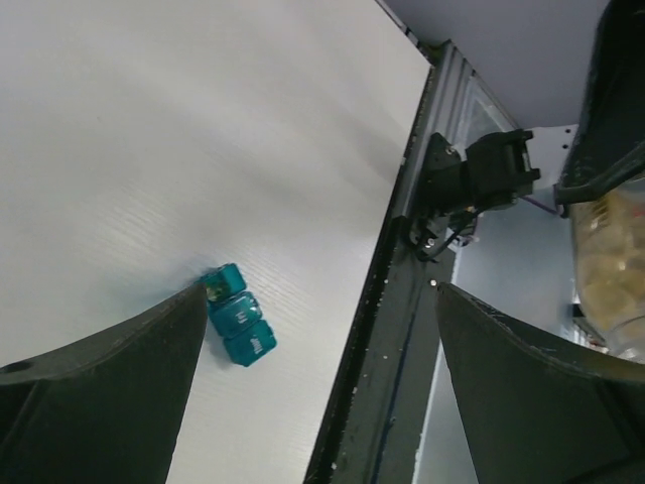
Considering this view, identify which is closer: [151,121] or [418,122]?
[151,121]

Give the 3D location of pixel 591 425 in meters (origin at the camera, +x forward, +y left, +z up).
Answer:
(0.062, -0.042, -0.028)

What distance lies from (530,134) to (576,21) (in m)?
0.302

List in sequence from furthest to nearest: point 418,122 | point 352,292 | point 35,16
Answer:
1. point 418,122
2. point 352,292
3. point 35,16

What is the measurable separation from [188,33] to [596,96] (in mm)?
377

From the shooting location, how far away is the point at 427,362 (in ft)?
1.666

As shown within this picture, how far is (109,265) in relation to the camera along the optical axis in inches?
12.22

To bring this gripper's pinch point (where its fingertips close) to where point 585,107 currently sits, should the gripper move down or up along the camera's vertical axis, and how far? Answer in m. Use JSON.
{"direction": "up", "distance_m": 0.065}

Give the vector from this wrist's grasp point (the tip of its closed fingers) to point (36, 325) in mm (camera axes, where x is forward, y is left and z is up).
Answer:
(126, 203, -39)

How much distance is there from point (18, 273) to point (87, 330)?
60 millimetres

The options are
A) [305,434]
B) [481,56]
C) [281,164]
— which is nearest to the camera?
[305,434]

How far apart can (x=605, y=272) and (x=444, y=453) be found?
472mm

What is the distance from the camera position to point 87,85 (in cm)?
32.3

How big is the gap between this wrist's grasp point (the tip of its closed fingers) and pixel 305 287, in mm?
273

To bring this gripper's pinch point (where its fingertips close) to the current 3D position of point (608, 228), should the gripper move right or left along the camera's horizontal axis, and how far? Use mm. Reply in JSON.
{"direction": "right", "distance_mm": 87}

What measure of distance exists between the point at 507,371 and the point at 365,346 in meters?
0.376

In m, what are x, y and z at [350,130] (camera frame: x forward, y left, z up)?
(0.502, -0.031, 0.146)

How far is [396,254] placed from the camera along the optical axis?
0.508 metres

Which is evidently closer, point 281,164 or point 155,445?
point 155,445

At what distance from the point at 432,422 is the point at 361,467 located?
12.5 cm

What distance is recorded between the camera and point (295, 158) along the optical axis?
0.441 m

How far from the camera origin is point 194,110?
14.82 inches

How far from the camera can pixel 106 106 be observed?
0.329 m

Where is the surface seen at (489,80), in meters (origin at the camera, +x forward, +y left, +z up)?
(0.726, -0.303, 0.306)

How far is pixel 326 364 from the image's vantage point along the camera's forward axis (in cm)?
42.0

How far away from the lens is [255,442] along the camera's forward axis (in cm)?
35.8
